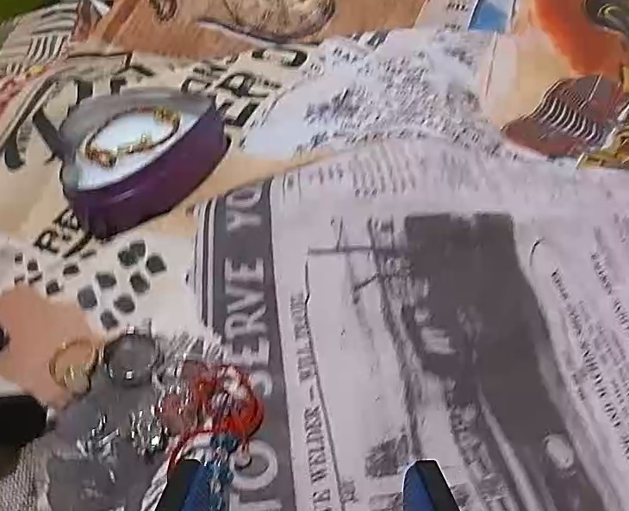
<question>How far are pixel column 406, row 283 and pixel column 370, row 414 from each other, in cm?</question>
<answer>6.4</answer>
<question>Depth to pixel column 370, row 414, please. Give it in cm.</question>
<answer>16.3</answer>
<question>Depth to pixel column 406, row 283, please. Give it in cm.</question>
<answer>21.0</answer>
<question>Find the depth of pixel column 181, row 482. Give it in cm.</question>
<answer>10.3</answer>
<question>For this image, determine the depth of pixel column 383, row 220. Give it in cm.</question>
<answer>23.4</answer>
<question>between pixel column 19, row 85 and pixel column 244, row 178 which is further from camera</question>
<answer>pixel column 19, row 85</answer>
